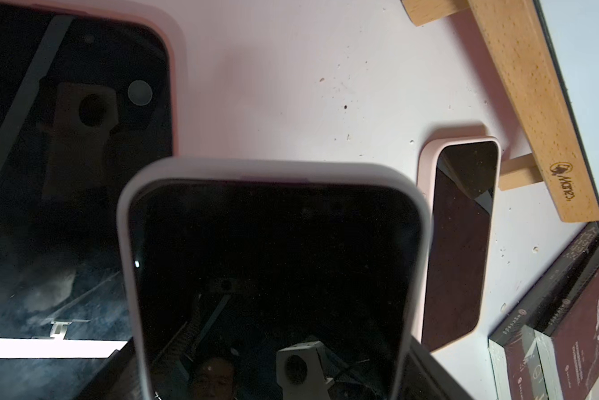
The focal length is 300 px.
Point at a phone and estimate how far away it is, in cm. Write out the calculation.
Pixel: (459, 164)
Edges: (453, 341), (459, 138)
Size in the image = √((459 - 453)² + (341 - 138)²) = 203 px
True size ≈ 15.4 cm
Distance from the camera = focal length × true size / size in the image = 300 × 15.4 / 203 = 22.8 cm
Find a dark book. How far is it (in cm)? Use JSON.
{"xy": [522, 395], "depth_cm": 30.8}
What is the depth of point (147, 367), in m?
0.08
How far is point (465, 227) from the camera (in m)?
0.23
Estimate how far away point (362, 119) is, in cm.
18.2
